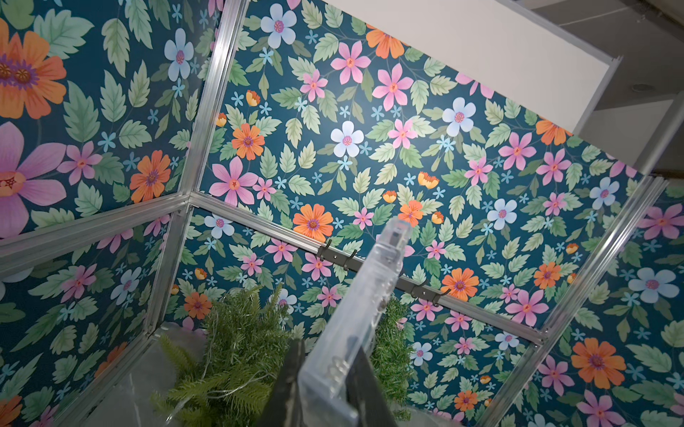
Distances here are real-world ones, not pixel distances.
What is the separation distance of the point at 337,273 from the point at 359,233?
5.54 inches

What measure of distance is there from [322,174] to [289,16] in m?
0.358

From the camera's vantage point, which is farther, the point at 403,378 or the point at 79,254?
the point at 403,378

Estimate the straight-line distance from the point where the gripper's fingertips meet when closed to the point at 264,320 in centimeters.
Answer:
32.1

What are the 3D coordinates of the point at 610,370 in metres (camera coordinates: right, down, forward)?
(0.744, 0.386, 0.634)

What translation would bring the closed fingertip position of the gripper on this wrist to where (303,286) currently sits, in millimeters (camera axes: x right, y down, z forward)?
(-86, 161, 665)

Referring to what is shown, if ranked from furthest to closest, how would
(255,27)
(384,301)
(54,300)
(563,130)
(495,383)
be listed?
(495,383) > (563,130) > (255,27) > (54,300) > (384,301)

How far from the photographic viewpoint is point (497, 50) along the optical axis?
0.714 m

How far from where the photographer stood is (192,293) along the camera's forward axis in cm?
75.6

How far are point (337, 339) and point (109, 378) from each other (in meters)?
0.752

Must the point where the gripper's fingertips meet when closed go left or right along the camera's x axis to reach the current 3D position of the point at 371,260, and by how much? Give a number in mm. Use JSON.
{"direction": "right", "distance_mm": 18}

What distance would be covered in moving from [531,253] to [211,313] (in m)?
0.875

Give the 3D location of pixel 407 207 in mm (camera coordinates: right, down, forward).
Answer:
(222, -20, 696)

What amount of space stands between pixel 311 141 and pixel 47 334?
61.7 centimetres

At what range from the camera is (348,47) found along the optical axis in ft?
1.915

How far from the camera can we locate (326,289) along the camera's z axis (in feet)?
2.507

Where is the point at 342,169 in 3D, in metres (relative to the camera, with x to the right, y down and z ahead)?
(0.034, -0.119, 0.663)

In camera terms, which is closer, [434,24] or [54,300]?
[54,300]

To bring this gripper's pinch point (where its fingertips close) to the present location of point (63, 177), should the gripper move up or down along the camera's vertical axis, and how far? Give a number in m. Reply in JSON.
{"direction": "up", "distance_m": 0.101}

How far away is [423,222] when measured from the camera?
706 millimetres

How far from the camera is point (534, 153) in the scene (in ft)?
2.149

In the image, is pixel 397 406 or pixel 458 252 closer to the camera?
pixel 397 406

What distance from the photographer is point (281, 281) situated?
29.75 inches

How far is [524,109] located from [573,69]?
0.988 feet

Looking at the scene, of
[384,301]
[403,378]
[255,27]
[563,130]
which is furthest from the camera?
[563,130]

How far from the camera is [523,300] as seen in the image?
76.5 cm

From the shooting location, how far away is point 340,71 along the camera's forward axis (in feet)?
1.963
